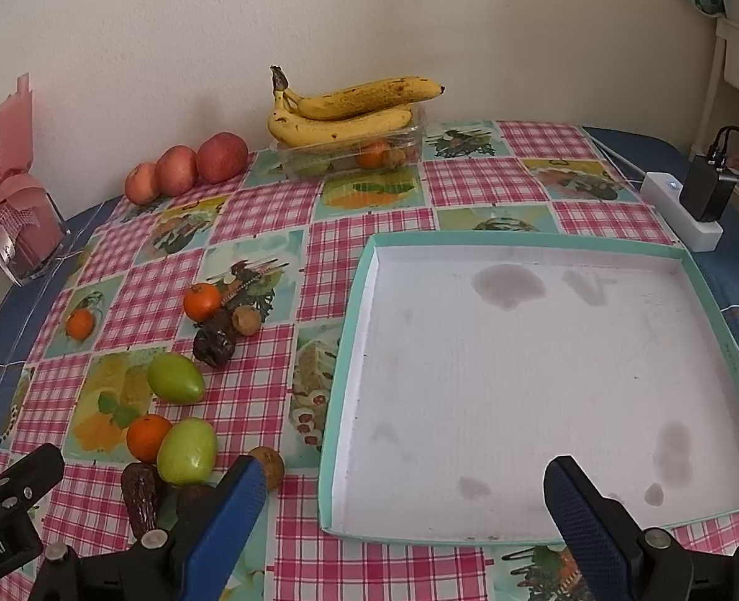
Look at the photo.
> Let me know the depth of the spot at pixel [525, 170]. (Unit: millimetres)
about 421 millimetres
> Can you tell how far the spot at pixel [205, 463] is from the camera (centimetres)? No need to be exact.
about 21 centimetres
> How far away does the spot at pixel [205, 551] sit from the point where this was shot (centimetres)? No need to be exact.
about 6 centimetres
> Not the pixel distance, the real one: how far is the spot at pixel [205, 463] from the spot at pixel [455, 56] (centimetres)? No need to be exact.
about 58 centimetres
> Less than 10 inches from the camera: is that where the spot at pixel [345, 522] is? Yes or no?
yes
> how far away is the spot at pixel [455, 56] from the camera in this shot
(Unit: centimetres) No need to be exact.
about 47 centimetres
